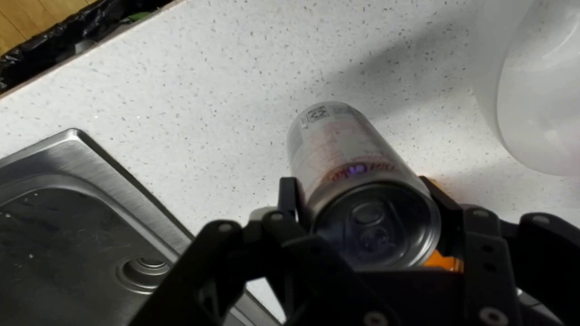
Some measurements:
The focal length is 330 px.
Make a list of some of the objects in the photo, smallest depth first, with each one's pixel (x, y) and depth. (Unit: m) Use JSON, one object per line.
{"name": "translucent plastic container", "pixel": [524, 67], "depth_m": 0.289}
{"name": "stainless steel sink", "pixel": [83, 242], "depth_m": 0.534}
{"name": "black plastic bag", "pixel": [94, 21], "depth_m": 0.597}

